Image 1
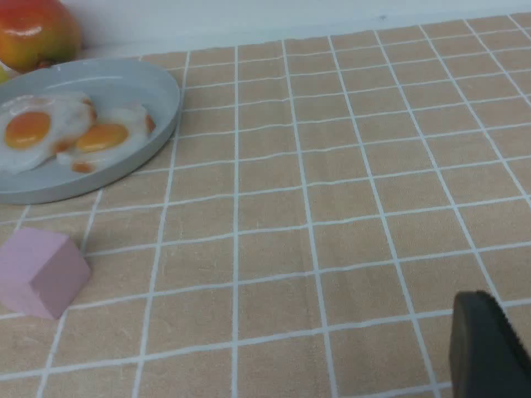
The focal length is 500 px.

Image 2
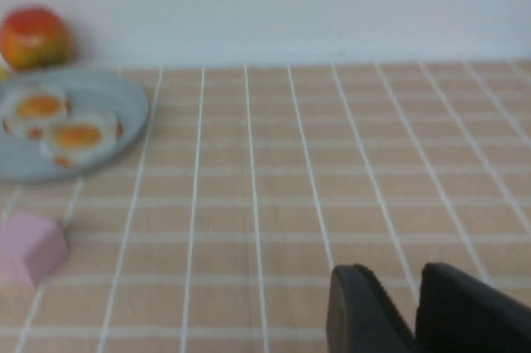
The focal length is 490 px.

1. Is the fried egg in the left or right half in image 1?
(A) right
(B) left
(B)
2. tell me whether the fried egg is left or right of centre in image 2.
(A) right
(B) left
(B)
